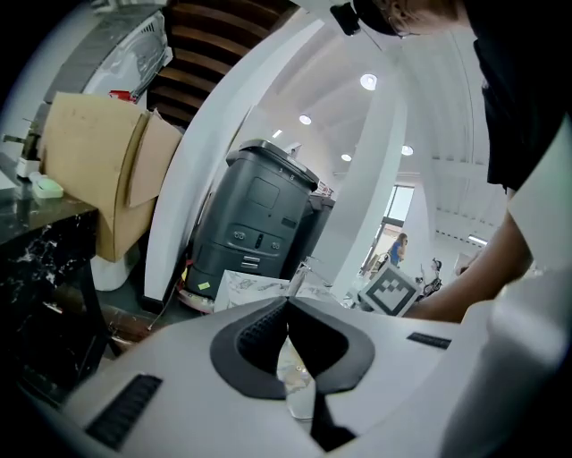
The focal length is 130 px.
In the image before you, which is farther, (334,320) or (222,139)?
(222,139)

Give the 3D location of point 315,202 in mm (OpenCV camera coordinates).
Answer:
(252, -245, 1147)

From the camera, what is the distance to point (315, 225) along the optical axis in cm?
112.7

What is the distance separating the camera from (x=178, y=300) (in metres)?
0.63

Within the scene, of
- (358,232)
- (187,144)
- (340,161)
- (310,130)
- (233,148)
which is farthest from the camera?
(340,161)

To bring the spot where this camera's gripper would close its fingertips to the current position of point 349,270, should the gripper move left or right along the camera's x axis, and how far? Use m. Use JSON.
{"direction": "right", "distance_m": 0.347}

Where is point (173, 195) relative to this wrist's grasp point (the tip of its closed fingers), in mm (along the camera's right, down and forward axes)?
(-449, -192, 323)

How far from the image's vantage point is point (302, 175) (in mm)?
740

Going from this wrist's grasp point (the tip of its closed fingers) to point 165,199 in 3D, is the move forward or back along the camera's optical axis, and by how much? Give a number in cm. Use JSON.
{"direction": "forward", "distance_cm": 31.1}

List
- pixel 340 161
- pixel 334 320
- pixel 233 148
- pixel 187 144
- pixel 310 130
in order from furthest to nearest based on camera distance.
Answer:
pixel 340 161, pixel 310 130, pixel 233 148, pixel 187 144, pixel 334 320

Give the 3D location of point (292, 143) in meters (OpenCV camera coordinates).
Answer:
(0.226, -3.007, 4.184)

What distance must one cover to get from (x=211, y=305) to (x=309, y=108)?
5836 millimetres

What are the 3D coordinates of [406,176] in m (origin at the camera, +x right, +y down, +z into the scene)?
(5.134, -2.315, 4.428)

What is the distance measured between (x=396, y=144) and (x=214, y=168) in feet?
4.61

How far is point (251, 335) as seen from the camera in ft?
0.21

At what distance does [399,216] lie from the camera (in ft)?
15.69

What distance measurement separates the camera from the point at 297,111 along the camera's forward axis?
380.4 cm

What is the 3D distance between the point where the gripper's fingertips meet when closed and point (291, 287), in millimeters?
352

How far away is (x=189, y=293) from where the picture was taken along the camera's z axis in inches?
25.32

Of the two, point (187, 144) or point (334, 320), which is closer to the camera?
point (334, 320)

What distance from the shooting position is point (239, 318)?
0.234 ft

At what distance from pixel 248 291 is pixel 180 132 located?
627 millimetres

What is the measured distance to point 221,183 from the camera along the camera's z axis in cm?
66.5

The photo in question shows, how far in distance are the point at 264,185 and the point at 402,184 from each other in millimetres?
6894

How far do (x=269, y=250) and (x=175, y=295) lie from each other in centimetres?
64.5

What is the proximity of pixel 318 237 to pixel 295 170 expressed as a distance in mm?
604

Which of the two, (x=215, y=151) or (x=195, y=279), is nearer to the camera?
(x=195, y=279)
